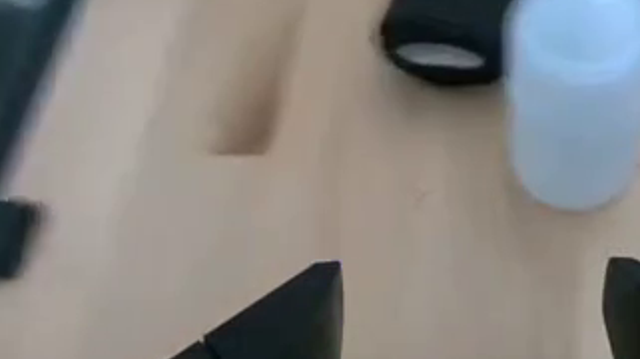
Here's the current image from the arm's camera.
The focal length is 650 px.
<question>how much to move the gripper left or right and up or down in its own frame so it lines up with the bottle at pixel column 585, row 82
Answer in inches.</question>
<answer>The gripper should go 1.0 inches to the right and 1.1 inches up.</answer>
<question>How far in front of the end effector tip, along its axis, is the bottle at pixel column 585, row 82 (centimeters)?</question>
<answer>Approximately 3.8 centimeters.</answer>
